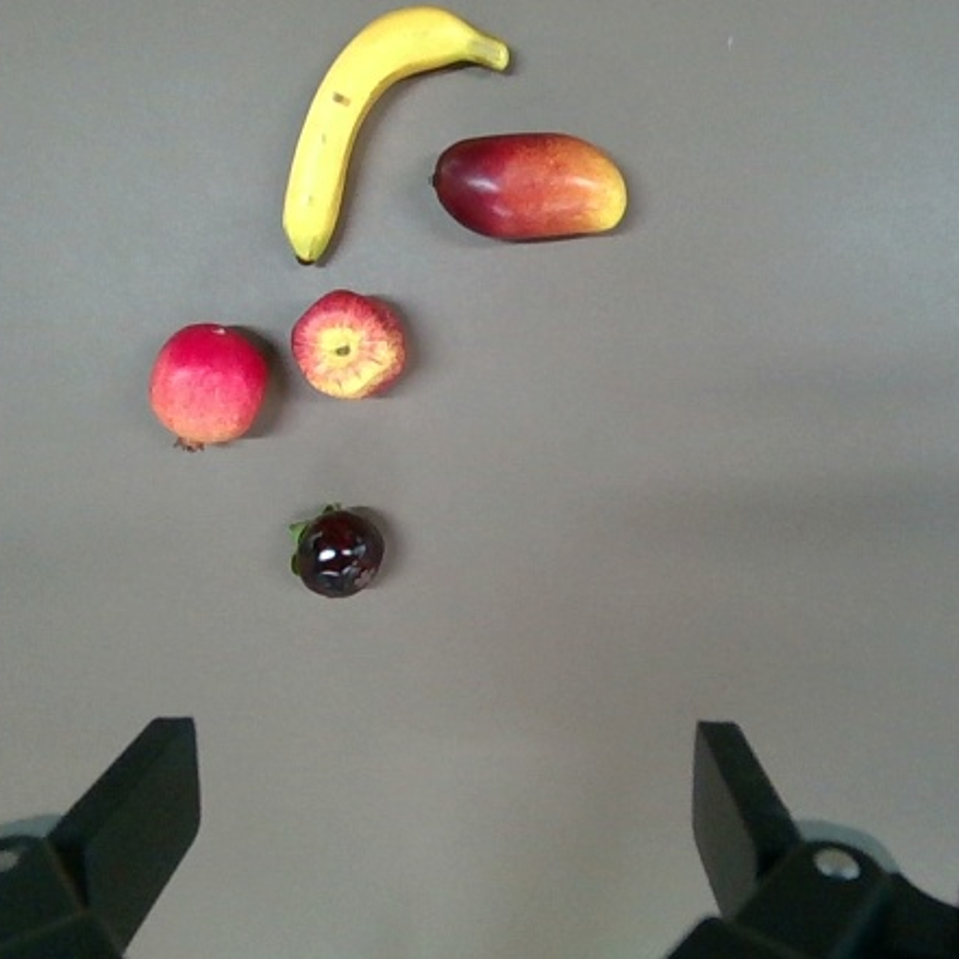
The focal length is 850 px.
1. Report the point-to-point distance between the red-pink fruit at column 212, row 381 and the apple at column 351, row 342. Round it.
4 in
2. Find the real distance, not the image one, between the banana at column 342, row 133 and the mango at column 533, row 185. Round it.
5 in
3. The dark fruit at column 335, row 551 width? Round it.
2 in
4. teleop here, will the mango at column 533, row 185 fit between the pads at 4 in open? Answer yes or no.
yes
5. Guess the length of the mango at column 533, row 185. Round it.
5 in
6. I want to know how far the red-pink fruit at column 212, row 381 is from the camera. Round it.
21 in
